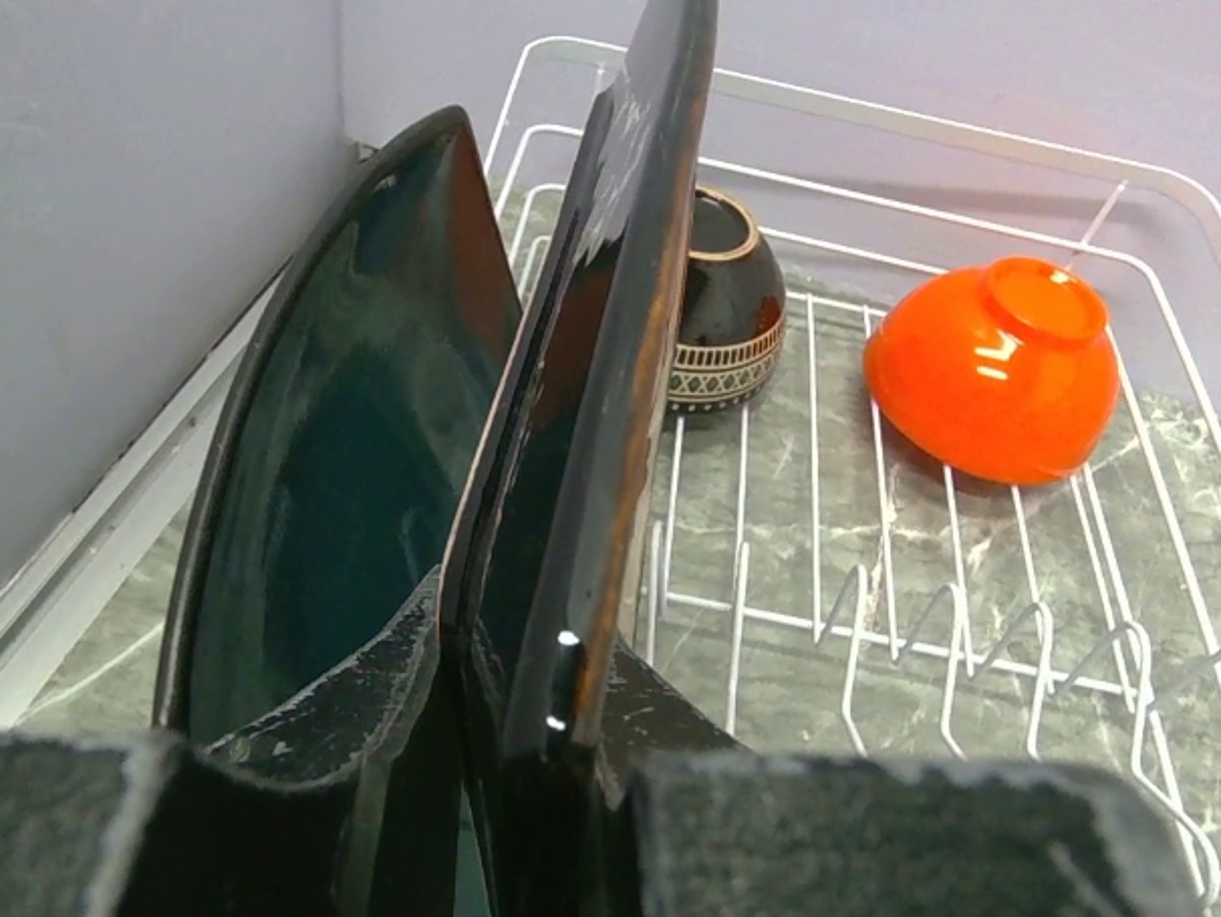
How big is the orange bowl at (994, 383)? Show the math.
Physical span ≈ 10.0 cm
Edges: (896, 307), (1106, 422)
Span in pixels = √((1106 − 896)² + (422 − 307)²) = 239 px
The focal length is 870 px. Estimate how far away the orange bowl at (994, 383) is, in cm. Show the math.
Distance from the camera = focal length × physical span ÷ span in pixels = 870 × 10.0 ÷ 239 = 36.4 cm
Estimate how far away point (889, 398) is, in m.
0.388
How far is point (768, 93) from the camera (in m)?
0.419
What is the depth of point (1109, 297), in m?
0.435
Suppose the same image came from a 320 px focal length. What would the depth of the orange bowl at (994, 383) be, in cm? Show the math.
Distance from the camera = focal length × physical span ÷ span in pixels = 320 × 10.0 ÷ 239 = 13.4 cm
